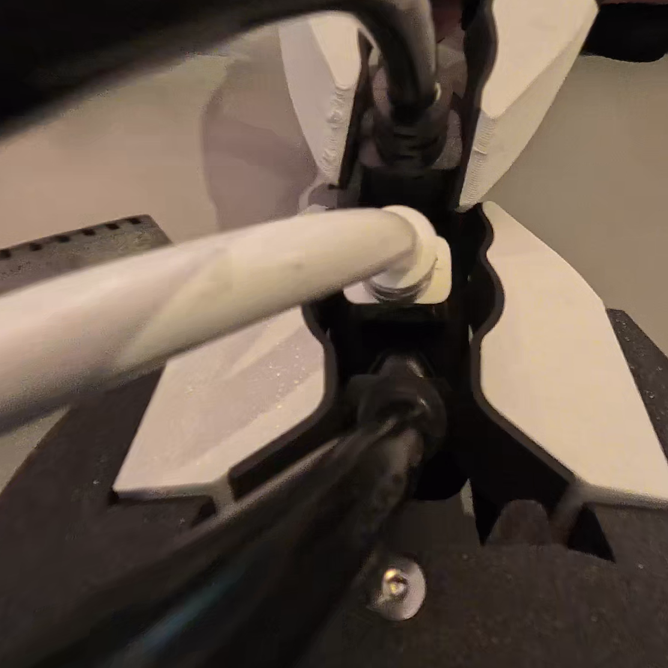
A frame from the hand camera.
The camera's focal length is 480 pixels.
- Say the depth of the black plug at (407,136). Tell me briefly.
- Estimated at 8.7 cm.
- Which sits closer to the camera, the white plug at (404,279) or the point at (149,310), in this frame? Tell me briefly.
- The point at (149,310).
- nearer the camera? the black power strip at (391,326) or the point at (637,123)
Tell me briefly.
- I'd say the black power strip at (391,326).
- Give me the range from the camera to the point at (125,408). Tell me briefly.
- The camera is 8.0 cm from the point at (125,408).
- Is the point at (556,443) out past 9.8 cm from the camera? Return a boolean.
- False
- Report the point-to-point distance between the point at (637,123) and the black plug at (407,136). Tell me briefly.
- Just about 21.4 cm.
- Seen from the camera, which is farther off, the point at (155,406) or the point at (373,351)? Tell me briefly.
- The point at (373,351) is more distant.
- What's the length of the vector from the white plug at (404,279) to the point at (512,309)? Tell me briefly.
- Best guess: 2.1 cm.
